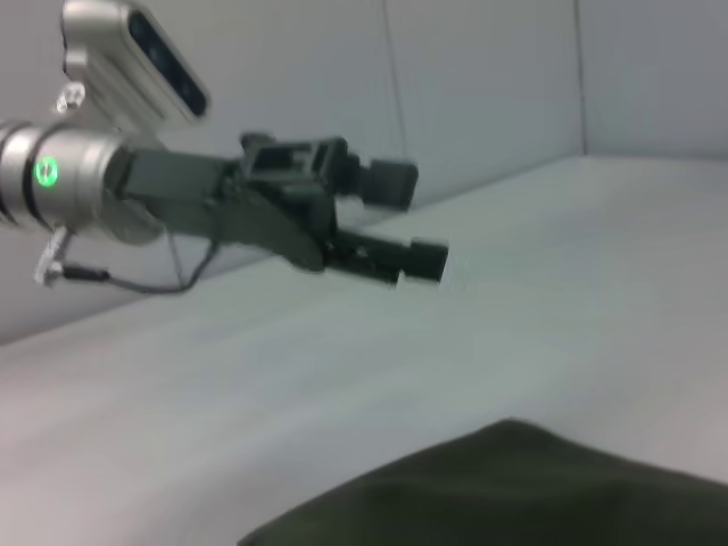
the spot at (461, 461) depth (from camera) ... 42.5 centimeters
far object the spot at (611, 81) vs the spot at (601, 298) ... the spot at (611, 81)
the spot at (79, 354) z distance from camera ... 72.0 centimeters
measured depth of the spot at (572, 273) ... 70.2 centimeters
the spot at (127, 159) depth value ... 36.7 centimeters
